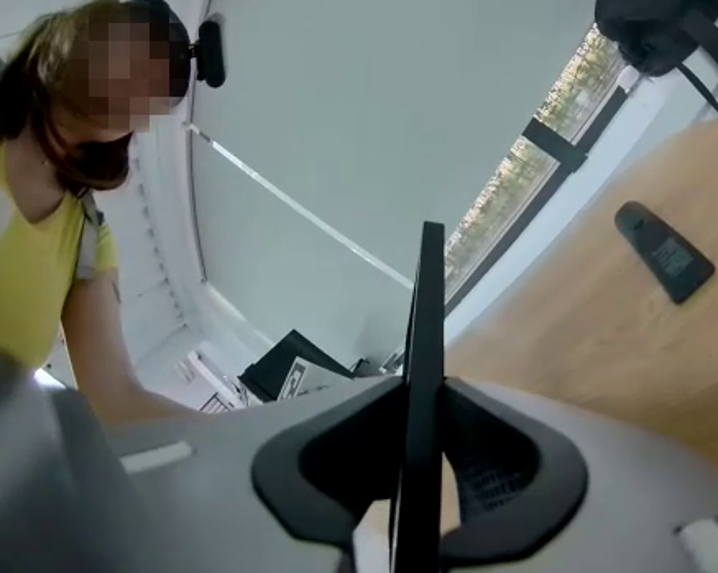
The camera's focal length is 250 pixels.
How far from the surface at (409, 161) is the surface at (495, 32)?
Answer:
52.0 cm
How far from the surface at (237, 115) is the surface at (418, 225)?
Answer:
115.4 cm
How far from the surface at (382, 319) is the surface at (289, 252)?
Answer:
67.7 cm
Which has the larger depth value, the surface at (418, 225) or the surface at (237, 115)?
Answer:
The surface at (237, 115)
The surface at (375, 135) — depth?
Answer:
83.1 cm
